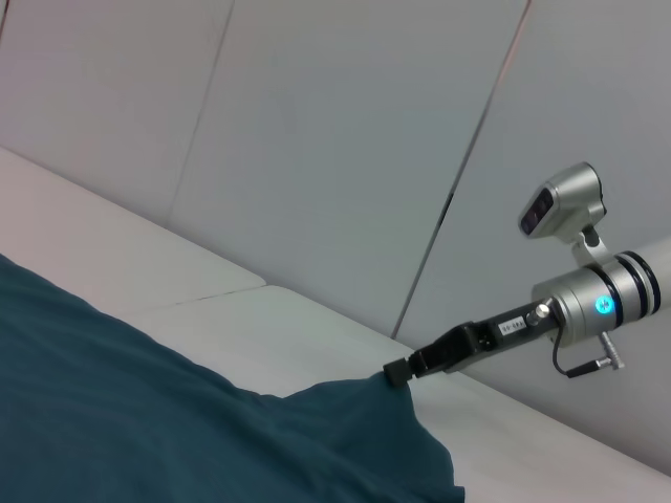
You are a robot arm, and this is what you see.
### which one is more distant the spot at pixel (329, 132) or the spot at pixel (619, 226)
The spot at pixel (329, 132).

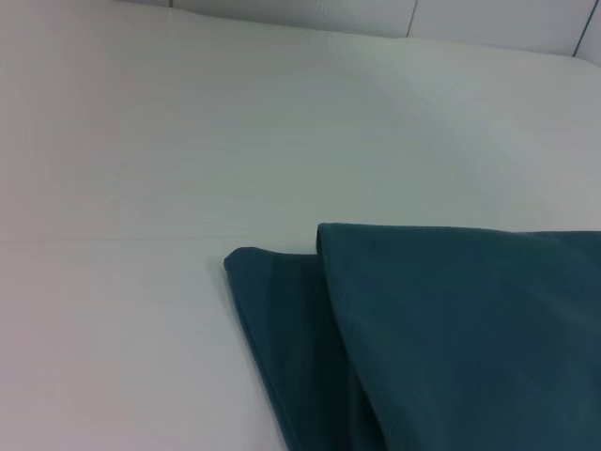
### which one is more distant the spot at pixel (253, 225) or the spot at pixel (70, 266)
The spot at pixel (253, 225).

